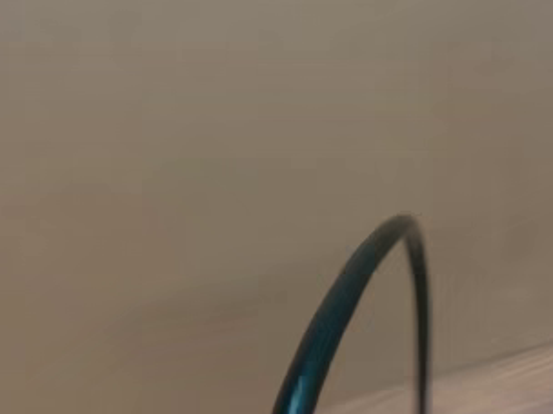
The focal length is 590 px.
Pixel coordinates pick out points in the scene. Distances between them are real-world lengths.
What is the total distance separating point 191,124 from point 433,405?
1.487ft

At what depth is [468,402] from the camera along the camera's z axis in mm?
700

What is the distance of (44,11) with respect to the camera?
0.445m

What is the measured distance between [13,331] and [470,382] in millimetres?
538

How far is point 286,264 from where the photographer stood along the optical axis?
0.604 m

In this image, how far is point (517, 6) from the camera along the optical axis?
1.594 ft

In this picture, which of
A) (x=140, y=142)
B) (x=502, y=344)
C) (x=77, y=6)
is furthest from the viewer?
(x=502, y=344)

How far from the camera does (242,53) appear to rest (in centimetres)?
48.1

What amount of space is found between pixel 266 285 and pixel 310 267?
0.164ft

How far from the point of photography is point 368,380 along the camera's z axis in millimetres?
720

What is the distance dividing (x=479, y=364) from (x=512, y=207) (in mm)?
234

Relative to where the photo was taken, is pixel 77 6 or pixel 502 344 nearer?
pixel 77 6

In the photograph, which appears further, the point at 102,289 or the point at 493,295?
the point at 493,295

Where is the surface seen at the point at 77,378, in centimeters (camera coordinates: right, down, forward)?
(-23.0, 19.8, 66.2)

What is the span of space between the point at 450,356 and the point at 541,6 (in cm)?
41.1

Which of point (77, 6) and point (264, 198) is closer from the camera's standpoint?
point (77, 6)

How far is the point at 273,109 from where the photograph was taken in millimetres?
509

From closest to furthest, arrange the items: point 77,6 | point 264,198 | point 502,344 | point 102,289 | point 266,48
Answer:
point 77,6, point 266,48, point 264,198, point 102,289, point 502,344

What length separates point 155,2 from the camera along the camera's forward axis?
1.480 ft

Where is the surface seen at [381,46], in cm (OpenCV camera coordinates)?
(8.4, -12.9, 49.1)

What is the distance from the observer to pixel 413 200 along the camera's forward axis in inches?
22.77

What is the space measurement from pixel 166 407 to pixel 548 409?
0.450 m

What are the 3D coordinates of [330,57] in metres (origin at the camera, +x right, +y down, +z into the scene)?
(0.043, -0.120, 0.490)
